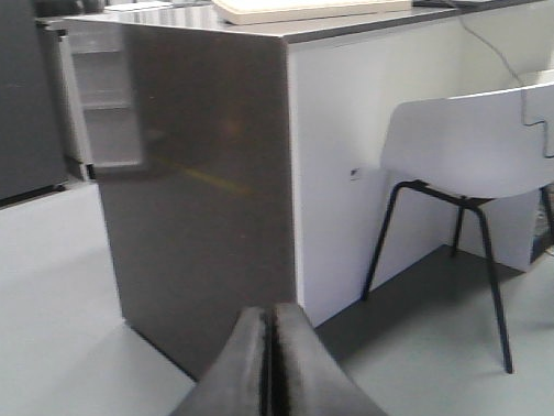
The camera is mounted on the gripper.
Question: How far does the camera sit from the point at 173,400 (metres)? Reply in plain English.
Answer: The point at 173,400 sits 1.407 metres from the camera.

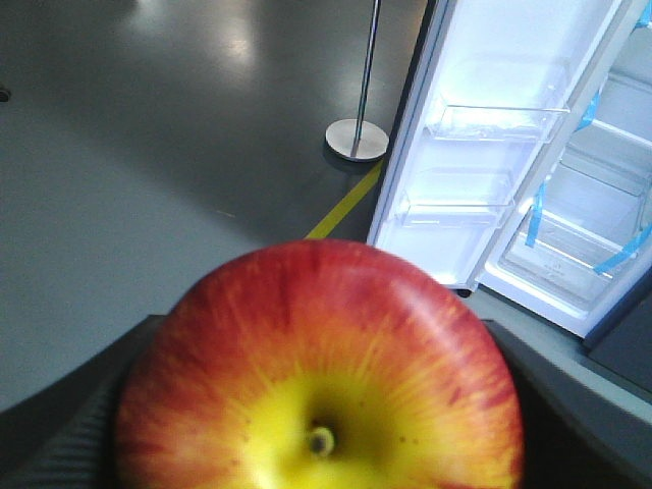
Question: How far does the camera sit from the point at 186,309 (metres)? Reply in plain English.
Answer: The point at 186,309 sits 0.091 metres from the camera.

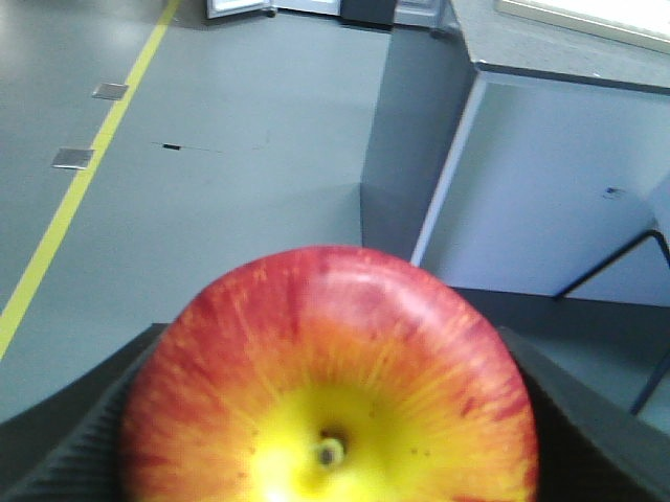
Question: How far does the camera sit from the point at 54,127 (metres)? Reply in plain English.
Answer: The point at 54,127 sits 1.983 metres from the camera.

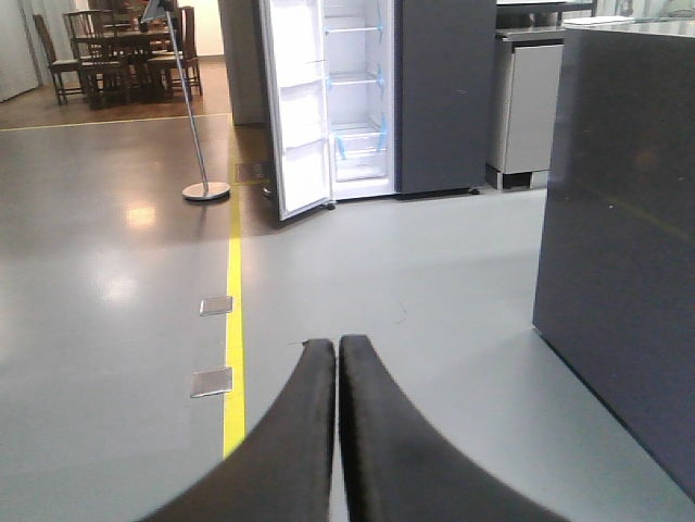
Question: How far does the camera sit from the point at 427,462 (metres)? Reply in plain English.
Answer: The point at 427,462 sits 0.070 metres from the camera.

